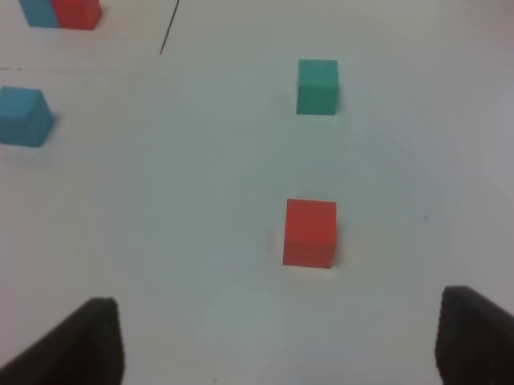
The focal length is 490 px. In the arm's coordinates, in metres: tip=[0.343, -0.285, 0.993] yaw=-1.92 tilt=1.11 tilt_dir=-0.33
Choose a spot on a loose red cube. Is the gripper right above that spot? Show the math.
Loose red cube: at (311, 233)
Going straight down, the gripper lands: below the picture
Offset right in the picture ≈ 0.038 m
Offset up in the picture ≈ 0.167 m
Picture right, in the arm's axes = (cos(yaw), sin(yaw)) = (cos(-1.92), sin(-1.92)) = (-0.342, -0.940)
Picture up, in the arm's axes = (-sin(yaw), cos(yaw)) = (0.940, -0.342)
Move = offset right × picture right + offset up × picture up = 0.038 × (-0.342, -0.940) + 0.167 × (0.940, -0.342) = (0.144, -0.093) m
Target = tip + move = (0.343, -0.285) + (0.144, -0.093) = (0.487, -0.378) m
Distance to move = √(0.144² + (-0.093)²) = 0.171 m
Lined up (within 0.02 m)? 0.171 ≥ 0.02, so no
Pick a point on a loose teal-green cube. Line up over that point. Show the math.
Loose teal-green cube: at (317, 87)
Going straight down, the gripper lands: below the picture
Offset right in the picture ≈ 0.060 m
Offset up in the picture ≈ 0.346 m
Picture right, in the arm's axes = (cos(yaw), sin(yaw)) = (cos(-1.92), sin(-1.92)) = (-0.342, -0.940)
Picture up, in the arm's axes = (-sin(yaw), cos(yaw)) = (0.940, -0.342)
Move = offset right × picture right + offset up × picture up = 0.060 × (-0.342, -0.940) + 0.346 × (0.940, -0.342) = (0.305, -0.175) m
Target = tip + move = (0.343, -0.285) + (0.305, -0.175) = (0.648, -0.460) m
Distance to move = √(0.305² + (-0.175)²) = 0.352 m
Lined up before moving (within 0.02 m)? 0.352 ≥ 0.02, so no
